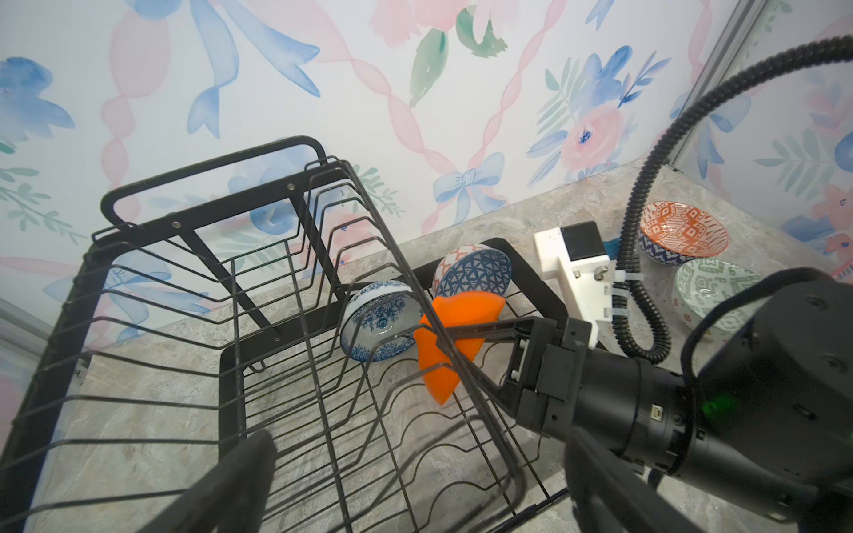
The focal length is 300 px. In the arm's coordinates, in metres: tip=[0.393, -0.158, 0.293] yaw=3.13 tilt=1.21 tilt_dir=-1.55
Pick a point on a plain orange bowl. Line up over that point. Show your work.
Plain orange bowl: pixel (461, 308)
Spot straight below the gripper: (441, 530)
Offset right in the image: about 0.031 m
Offset up in the image: about 0.139 m
Image right, in the arm's axes = (cos(yaw), sin(yaw)) = (cos(3.13), sin(3.13)) = (-1.000, 0.012)
Image up, in the arm's axes = (-sin(yaw), cos(yaw)) = (-0.012, -1.000)
Move = offset right * image right + offset up * image up = 0.031 * (-1.000, 0.012) + 0.139 * (-0.012, -1.000) = (-0.033, -0.139) m
Goal = tip + move = (0.393, -0.158) + (-0.033, -0.139) = (0.360, -0.297) m
Length of the move = sqrt((-0.033)^2 + (-0.139)^2) = 0.143 m
Lined up already (within 0.02 m)? 0.143 >= 0.02, so no
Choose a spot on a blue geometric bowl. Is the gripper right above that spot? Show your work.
Blue geometric bowl: pixel (476, 276)
Spot straight below the gripper: (441, 530)
Offset right in the image: about 0.064 m
Offset up in the image: about 0.244 m
Image right, in the arm's axes = (cos(yaw), sin(yaw)) = (cos(3.13), sin(3.13)) = (-1.000, 0.012)
Image up, in the arm's axes = (-sin(yaw), cos(yaw)) = (-0.012, -1.000)
Move = offset right * image right + offset up * image up = 0.064 * (-1.000, 0.012) + 0.244 * (-0.012, -1.000) = (-0.067, -0.243) m
Goal = tip + move = (0.393, -0.158) + (-0.067, -0.243) = (0.326, -0.401) m
Length of the move = sqrt((-0.067)^2 + (-0.243)^2) = 0.252 m
Lined up (within 0.02 m)? 0.252 >= 0.02, so no
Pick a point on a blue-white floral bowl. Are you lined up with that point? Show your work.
Blue-white floral bowl: pixel (378, 323)
Spot straight below the gripper: (441, 530)
Offset right in the image: about -0.075 m
Offset up in the image: about 0.212 m
Image right, in the arm's axes = (cos(yaw), sin(yaw)) = (cos(3.13), sin(3.13)) = (-1.000, 0.012)
Image up, in the arm's axes = (-sin(yaw), cos(yaw)) = (-0.012, -1.000)
Move = offset right * image right + offset up * image up = -0.075 * (-1.000, 0.012) + 0.212 * (-0.012, -1.000) = (0.072, -0.213) m
Goal = tip + move = (0.393, -0.158) + (0.072, -0.213) = (0.465, -0.371) m
Length of the move = sqrt(0.072^2 + (-0.213)^2) = 0.225 m
Lined up (within 0.02 m)? 0.225 >= 0.02, so no
